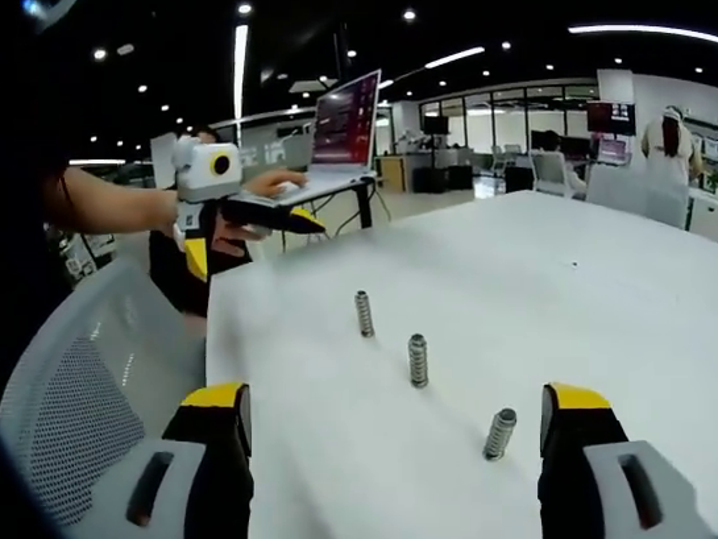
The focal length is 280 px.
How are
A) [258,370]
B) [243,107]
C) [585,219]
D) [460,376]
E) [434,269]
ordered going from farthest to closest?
[243,107]
[585,219]
[434,269]
[258,370]
[460,376]

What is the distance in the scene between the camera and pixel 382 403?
23.5 centimetres

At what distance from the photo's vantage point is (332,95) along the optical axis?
68.2 centimetres

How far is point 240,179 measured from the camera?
31.3cm

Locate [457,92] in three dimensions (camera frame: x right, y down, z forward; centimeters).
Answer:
(210.4, -396.2, 506.7)

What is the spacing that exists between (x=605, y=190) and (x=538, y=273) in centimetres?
76.7

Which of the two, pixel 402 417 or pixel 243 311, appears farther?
pixel 243 311

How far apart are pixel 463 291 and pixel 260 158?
227.70 inches

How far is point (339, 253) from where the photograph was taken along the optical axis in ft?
1.98

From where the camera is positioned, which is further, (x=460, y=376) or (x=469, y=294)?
(x=469, y=294)

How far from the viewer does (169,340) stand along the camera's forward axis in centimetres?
29.4

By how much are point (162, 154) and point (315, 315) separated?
235.69 inches

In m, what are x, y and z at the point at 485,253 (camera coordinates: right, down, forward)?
(0.241, -0.031, 0.498)

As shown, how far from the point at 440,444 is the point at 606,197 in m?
1.09

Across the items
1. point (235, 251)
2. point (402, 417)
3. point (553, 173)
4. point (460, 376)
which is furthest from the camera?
point (553, 173)

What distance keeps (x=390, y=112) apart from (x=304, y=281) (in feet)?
19.98

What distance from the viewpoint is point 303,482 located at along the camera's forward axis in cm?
16.7

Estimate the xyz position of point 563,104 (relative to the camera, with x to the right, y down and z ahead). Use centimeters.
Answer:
(398.5, -335.4, 375.9)

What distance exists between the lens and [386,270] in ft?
1.62

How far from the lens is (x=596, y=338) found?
23.2 centimetres

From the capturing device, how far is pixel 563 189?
1933mm

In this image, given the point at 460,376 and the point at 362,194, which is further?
the point at 362,194

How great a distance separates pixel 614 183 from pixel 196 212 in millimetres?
1222
